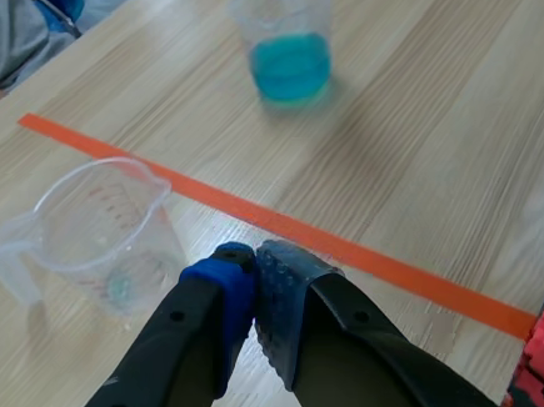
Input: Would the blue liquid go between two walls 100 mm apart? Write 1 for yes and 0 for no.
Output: 1
